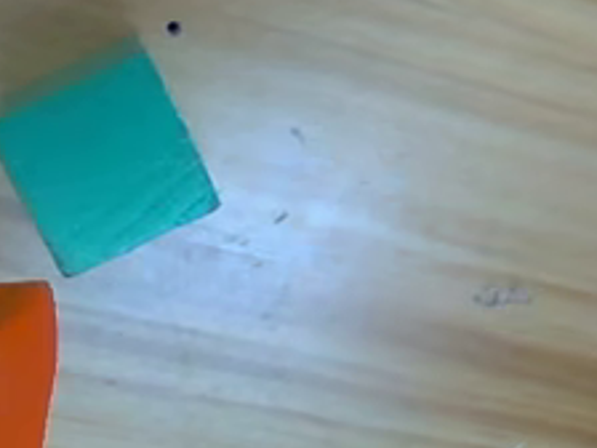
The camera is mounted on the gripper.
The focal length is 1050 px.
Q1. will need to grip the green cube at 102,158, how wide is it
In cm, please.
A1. 4

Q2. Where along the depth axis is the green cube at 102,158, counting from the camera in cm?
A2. 24

